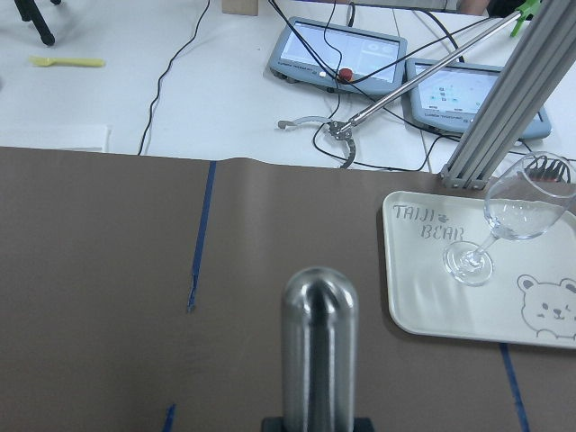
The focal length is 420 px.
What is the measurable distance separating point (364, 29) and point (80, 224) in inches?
34.01

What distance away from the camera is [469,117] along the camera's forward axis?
0.889 metres

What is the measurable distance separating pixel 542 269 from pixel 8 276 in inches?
28.23

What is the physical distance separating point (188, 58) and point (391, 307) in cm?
75.3

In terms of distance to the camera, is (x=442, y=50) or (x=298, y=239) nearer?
(x=298, y=239)

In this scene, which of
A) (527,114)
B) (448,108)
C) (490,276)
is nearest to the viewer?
(527,114)

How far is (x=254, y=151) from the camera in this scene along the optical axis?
32.48 inches

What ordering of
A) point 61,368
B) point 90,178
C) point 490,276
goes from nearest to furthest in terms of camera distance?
point 61,368, point 490,276, point 90,178

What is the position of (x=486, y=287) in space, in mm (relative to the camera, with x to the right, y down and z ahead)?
(271, 95, 572)

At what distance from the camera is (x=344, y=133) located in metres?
0.852

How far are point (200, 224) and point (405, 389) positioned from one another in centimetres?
33.9

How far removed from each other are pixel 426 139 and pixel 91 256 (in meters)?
0.676

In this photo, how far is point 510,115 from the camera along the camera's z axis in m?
0.546

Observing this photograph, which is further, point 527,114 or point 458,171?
point 458,171

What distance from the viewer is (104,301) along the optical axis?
1.690ft

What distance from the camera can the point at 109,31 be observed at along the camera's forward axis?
3.316ft

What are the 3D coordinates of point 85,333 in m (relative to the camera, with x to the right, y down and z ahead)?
(-0.238, 0.135, 0.491)

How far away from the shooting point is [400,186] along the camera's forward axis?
0.661 metres

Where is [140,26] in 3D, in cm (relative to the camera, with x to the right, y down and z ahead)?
(-36.5, -47.4, 103.2)

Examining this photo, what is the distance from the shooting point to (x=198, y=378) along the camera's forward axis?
1.550 feet

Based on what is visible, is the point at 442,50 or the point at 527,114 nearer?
the point at 527,114

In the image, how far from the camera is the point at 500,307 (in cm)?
55.7

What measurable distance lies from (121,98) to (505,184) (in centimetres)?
75.8
